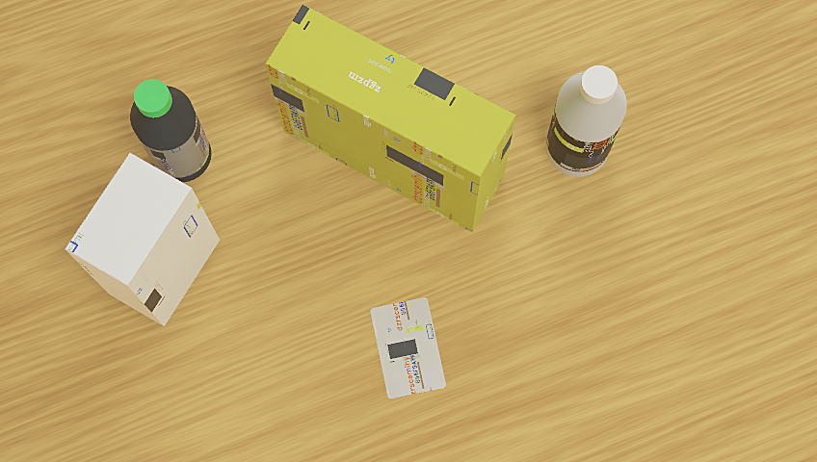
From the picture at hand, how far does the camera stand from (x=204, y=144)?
1.240 metres

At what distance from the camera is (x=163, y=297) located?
118.4 centimetres

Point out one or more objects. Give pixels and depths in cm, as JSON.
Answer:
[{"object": "bottle", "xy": [586, 121], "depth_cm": 115.0}]

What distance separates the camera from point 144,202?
1.095m

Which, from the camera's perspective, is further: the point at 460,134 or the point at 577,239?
the point at 577,239

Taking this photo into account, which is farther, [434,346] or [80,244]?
[434,346]

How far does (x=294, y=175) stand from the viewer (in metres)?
1.273

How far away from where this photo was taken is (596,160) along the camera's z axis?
1.231 metres

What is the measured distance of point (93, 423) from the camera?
1210 millimetres

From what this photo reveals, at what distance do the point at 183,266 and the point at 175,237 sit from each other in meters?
0.069

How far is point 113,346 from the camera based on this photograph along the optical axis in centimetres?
122.9

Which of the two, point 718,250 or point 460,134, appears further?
point 718,250

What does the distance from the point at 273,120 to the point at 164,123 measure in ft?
0.520

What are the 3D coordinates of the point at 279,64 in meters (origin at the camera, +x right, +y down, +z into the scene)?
(-0.108, -0.139, 1.121)

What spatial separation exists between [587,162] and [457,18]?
205 mm

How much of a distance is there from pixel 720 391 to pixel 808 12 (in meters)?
0.389

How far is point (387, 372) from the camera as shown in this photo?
1220 millimetres

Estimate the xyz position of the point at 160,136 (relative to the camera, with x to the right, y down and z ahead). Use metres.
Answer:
(-0.215, -0.082, 1.161)
